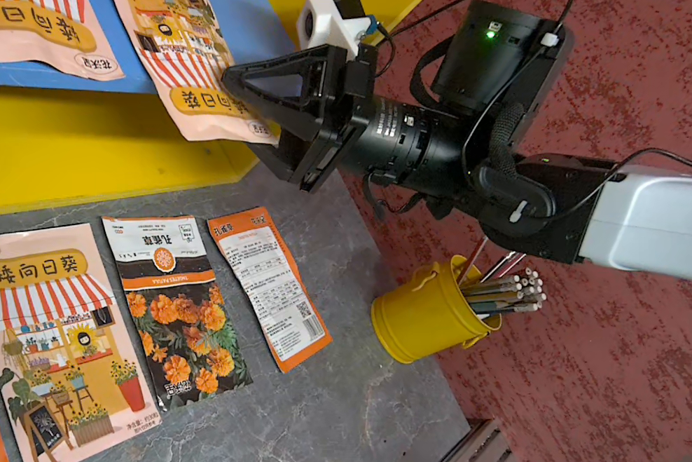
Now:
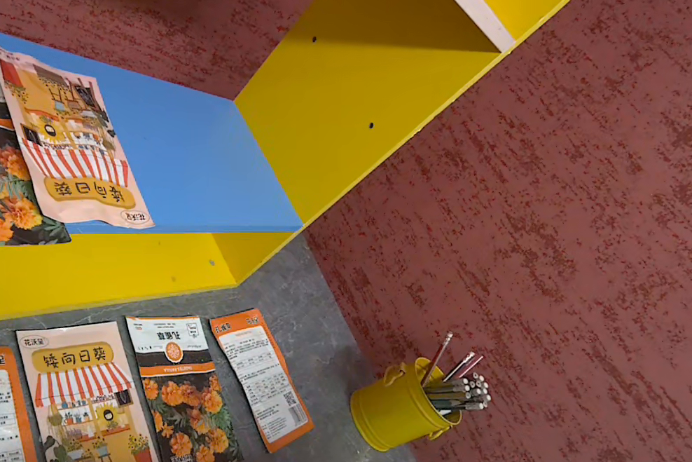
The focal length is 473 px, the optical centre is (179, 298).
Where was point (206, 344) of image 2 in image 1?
[203, 249]
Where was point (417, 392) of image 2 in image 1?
[454, 295]
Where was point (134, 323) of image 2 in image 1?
[113, 225]
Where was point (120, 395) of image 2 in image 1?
[98, 313]
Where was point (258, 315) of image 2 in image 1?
[264, 214]
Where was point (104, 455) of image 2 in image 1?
[80, 388]
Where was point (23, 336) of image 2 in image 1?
out of view
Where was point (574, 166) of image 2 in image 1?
[663, 2]
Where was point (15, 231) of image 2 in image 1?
out of view
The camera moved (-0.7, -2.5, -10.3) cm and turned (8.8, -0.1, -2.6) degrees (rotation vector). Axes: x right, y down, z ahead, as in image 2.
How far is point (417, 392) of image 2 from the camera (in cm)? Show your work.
Same point in image 1: (454, 295)
Lens distortion: small
Corrected for the turn = (454, 295) rotated by (-8.8, 0.1, 2.6) degrees = (457, 381)
Disparity in x = 457 - 417 = 40 px
Pixels from centre = 457 - 179 = 278 px
Depth = (focal length * move right - pixels from centre * move ahead) / disparity = (473 * (-0.7) - 278 * (-10.3)) / 40 = (-331.1 - (-2863.4)) / 40 = 2532.3 / 40 = 63.3 cm
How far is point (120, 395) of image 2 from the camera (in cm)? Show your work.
Same point in image 1: (98, 313)
Lens distortion: small
Corrected for the turn = (98, 313) rotated by (-8.8, 0.1, 2.6) degrees = (95, 383)
Disparity in x = 95 - 120 = -25 px
Pixels from centre = 95 - 179 = -84 px
Depth = (focal length * move right - pixels from centre * move ahead) / disparity = (473 * (-0.7) - (-84) * (-10.3)) / (-25) = (-331.1 - 865.2) / (-25) = -1196.3 / (-25) = 47.9 cm
